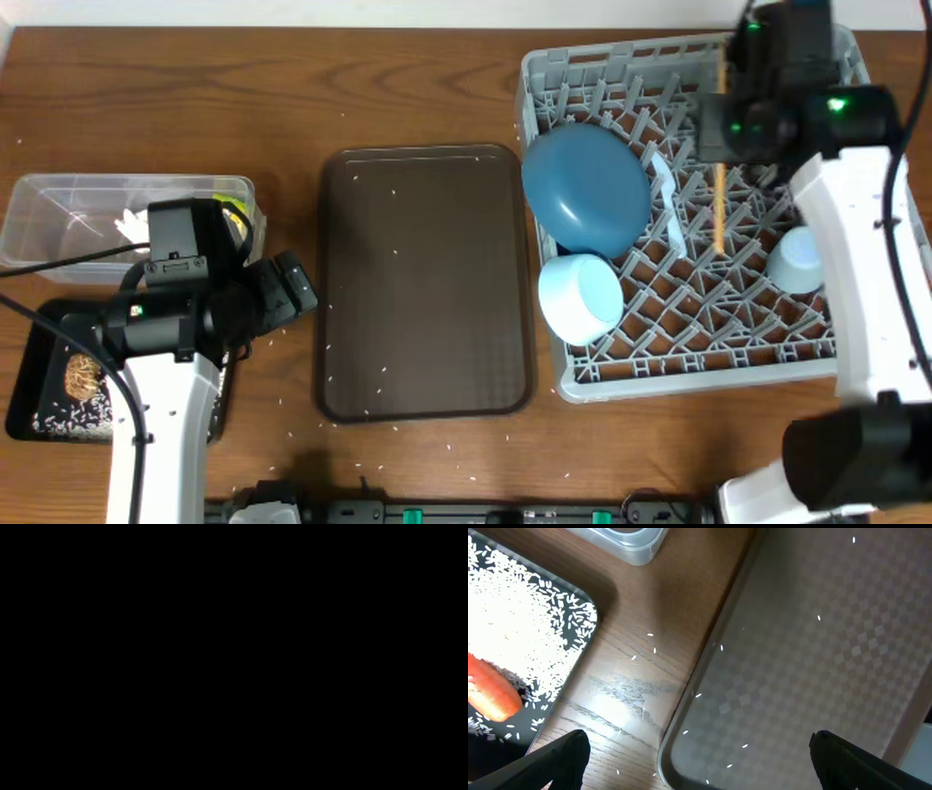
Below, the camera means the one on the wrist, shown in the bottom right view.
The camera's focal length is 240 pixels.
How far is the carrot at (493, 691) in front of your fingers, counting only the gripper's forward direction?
10.1 centimeters
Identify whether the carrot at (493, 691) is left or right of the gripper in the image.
left
